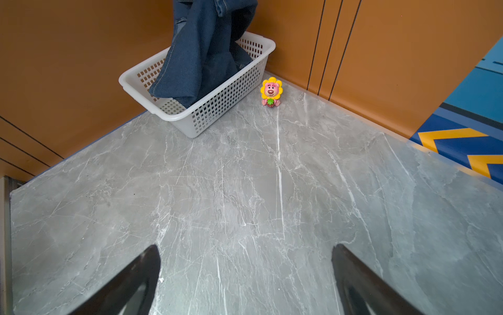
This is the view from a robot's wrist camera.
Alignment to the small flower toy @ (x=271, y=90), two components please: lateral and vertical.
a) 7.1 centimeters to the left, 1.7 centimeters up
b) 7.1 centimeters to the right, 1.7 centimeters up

b

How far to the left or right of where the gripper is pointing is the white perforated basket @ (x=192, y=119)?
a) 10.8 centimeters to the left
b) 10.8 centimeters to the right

a

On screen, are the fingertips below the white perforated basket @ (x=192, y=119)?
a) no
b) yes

b

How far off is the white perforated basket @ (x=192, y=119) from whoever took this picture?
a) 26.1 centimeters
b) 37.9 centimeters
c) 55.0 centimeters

b

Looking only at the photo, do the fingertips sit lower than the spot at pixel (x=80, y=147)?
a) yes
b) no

a

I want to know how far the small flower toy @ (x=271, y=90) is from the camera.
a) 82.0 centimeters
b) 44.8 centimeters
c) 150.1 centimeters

b

